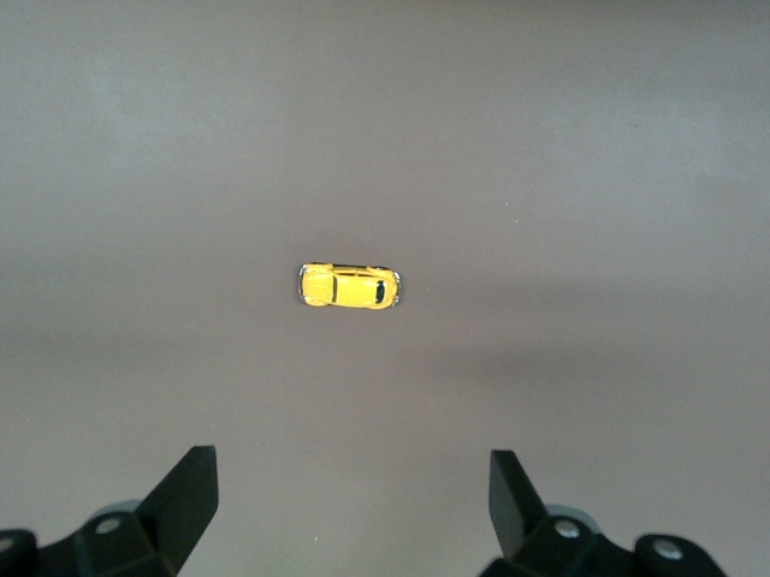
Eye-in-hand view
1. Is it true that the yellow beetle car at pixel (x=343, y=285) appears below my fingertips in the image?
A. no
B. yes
A
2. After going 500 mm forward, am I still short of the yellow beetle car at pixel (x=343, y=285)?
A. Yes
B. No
B
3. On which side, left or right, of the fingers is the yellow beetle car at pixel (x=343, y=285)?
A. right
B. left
B
